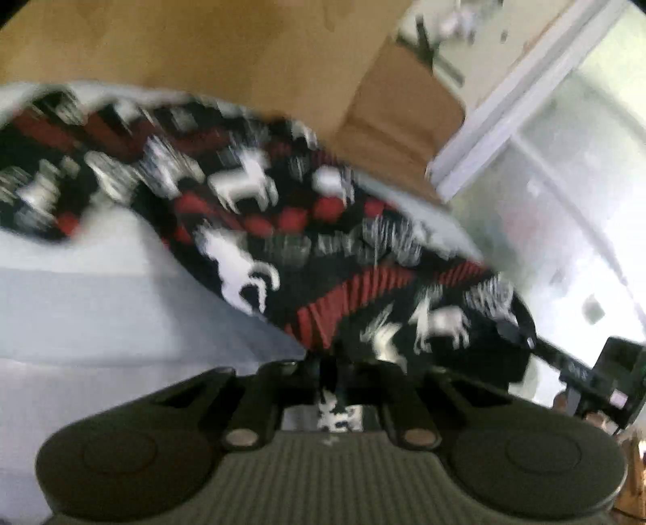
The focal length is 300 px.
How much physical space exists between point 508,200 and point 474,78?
0.279 m

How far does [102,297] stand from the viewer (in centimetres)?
16.5

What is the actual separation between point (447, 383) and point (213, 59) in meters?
0.464

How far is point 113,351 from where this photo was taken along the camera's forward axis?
0.150 m

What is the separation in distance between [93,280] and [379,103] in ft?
1.582

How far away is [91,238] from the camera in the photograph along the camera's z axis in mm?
182

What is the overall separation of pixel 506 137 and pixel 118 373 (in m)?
0.765

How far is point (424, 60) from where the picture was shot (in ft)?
1.329

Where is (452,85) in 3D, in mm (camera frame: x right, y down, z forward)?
(236, -371, 459)

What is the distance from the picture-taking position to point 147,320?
17.7cm

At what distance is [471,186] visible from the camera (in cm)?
64.0

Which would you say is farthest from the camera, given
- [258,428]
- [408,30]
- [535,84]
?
[535,84]

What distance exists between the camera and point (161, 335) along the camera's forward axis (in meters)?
0.177

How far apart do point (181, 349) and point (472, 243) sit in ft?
2.098

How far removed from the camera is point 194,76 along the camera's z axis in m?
0.332

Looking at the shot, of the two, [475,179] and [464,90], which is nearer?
[464,90]

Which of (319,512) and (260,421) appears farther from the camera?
(260,421)

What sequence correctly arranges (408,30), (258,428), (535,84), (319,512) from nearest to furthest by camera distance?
(319,512), (258,428), (408,30), (535,84)

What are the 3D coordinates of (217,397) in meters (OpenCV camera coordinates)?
(-0.031, 0.033, 0.075)

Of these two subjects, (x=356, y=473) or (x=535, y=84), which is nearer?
(x=356, y=473)

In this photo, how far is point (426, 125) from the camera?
0.512m

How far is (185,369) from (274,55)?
16.56 inches

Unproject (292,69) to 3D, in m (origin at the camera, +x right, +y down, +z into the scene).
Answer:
(-0.057, -0.311, 0.371)
